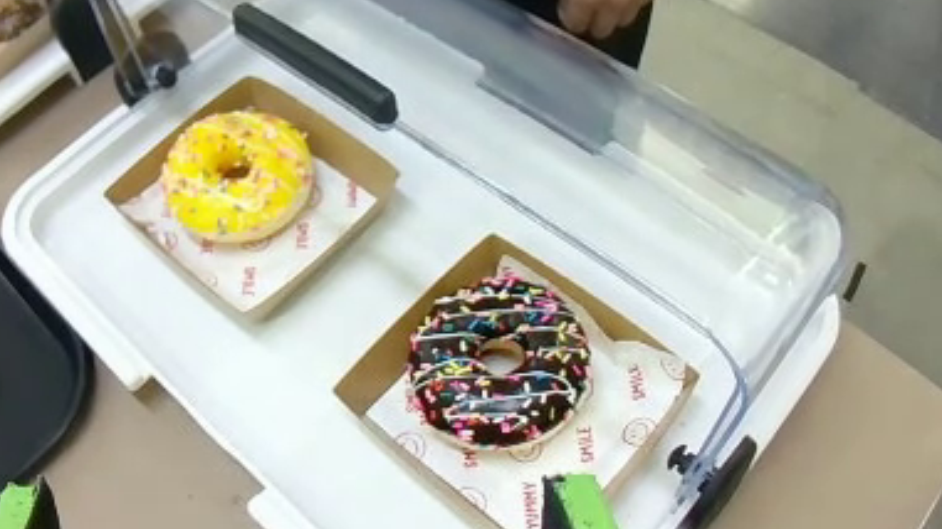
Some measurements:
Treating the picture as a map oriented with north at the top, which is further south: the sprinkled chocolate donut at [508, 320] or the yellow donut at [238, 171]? the sprinkled chocolate donut
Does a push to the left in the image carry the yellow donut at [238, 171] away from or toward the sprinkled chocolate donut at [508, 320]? away from
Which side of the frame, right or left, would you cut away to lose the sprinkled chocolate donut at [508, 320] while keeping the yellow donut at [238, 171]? right
